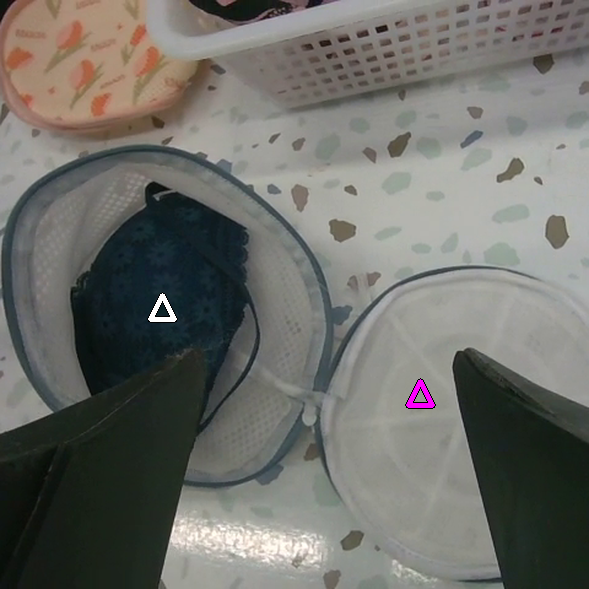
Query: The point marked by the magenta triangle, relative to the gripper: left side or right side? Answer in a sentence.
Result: Relative to the end effector, the point marked by the magenta triangle falls on the right.
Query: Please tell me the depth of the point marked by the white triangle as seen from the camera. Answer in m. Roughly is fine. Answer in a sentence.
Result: The distance between the lens and the point marked by the white triangle is 0.24 meters.
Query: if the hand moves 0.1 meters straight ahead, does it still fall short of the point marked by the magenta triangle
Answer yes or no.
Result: No.
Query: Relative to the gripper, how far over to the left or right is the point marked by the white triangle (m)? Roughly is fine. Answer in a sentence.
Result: With respect to the gripper tips, the lateral displacement of the point marked by the white triangle is 0.08 meters to the left.
